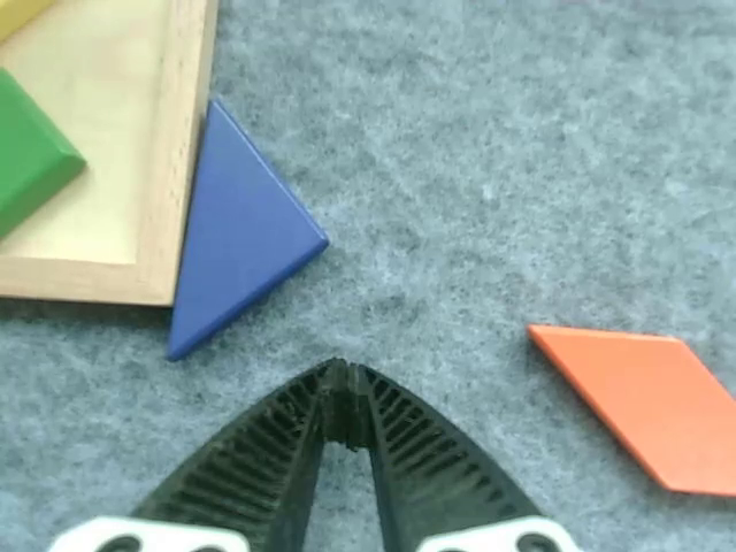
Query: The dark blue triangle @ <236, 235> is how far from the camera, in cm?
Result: 12.6
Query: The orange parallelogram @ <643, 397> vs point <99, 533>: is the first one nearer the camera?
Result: No.
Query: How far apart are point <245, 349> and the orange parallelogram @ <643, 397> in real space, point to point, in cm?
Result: 9.7
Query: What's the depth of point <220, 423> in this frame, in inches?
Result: 5.1
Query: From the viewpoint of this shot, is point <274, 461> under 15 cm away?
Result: Yes.
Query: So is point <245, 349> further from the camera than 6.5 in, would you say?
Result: No.
